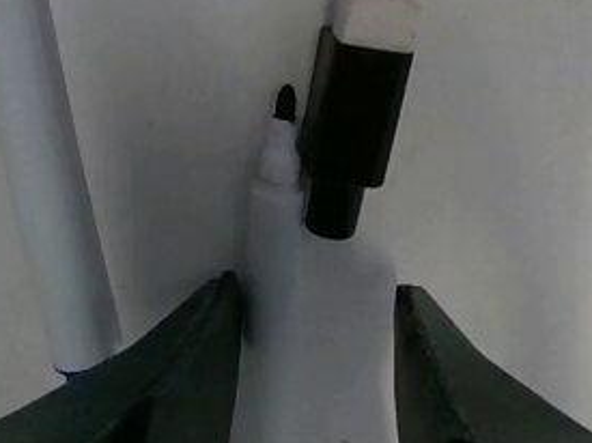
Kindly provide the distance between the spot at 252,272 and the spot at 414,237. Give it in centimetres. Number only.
3.0
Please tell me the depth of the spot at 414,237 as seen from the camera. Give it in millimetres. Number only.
156
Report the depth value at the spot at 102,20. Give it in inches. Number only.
5.1
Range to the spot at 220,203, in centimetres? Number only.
14.6
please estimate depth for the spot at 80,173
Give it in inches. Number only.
5.5
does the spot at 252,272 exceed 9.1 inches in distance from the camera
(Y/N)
N
